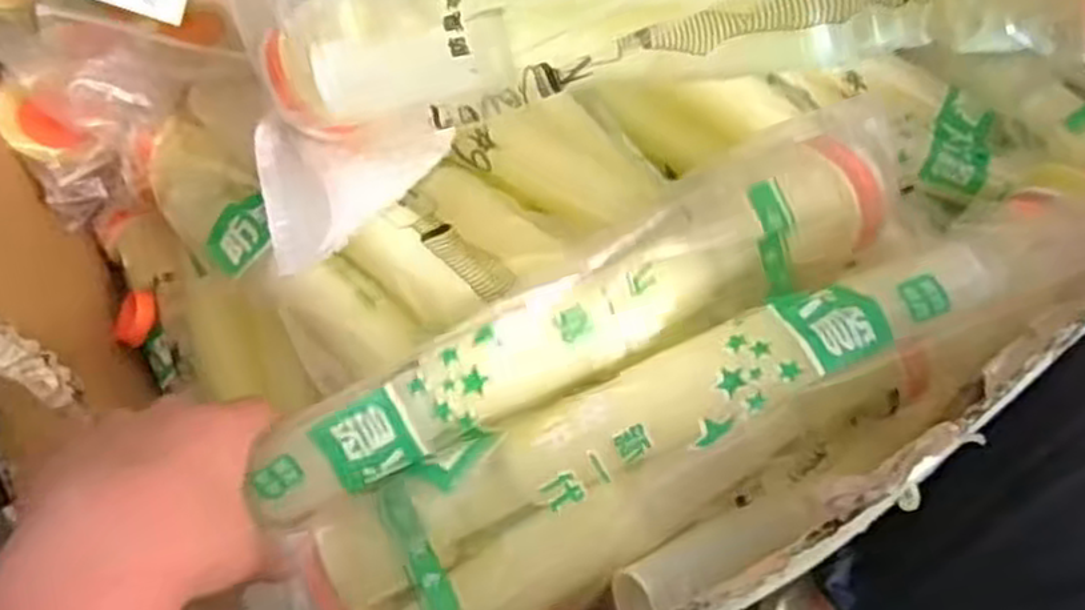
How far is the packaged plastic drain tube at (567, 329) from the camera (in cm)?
44.6
